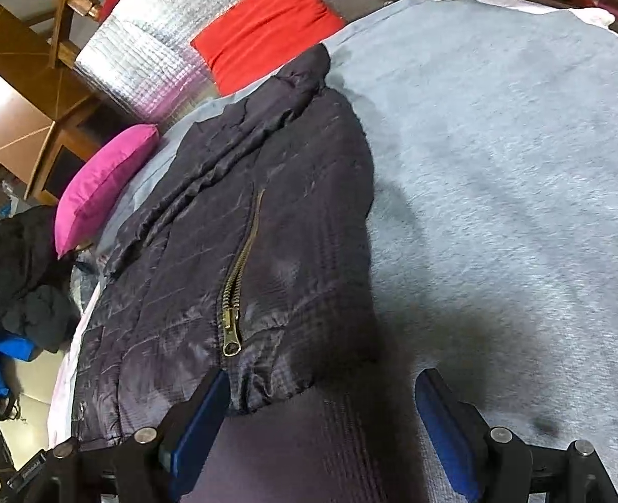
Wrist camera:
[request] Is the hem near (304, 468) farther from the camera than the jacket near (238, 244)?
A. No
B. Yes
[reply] A.
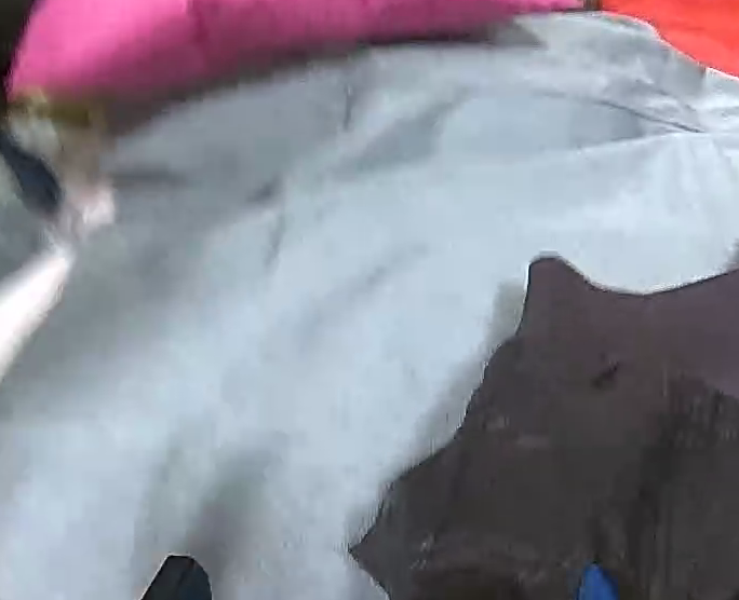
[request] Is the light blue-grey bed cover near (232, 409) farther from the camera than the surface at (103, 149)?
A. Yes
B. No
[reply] B.
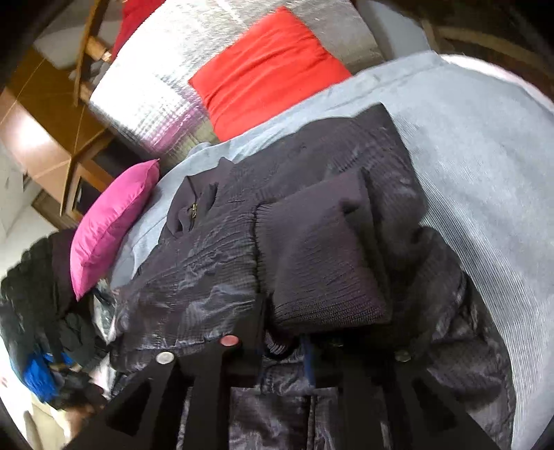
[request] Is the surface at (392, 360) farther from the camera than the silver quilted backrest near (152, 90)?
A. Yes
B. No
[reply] B.
